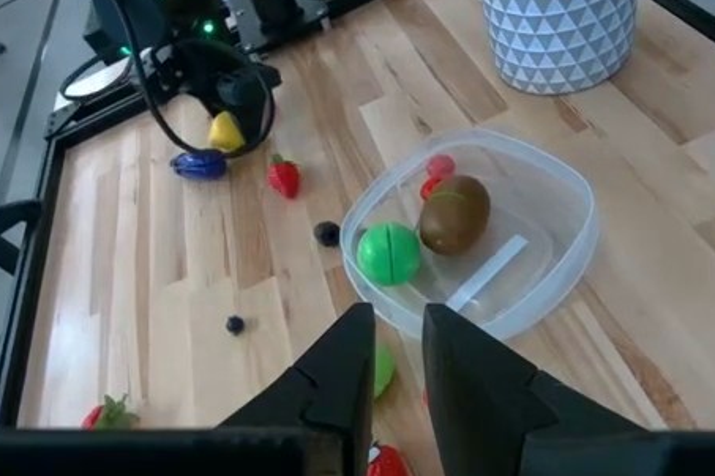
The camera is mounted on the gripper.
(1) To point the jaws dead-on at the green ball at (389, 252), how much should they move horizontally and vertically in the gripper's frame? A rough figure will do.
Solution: 0.01 m right, 0.08 m down
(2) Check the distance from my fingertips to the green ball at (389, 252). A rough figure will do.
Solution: 0.26 m
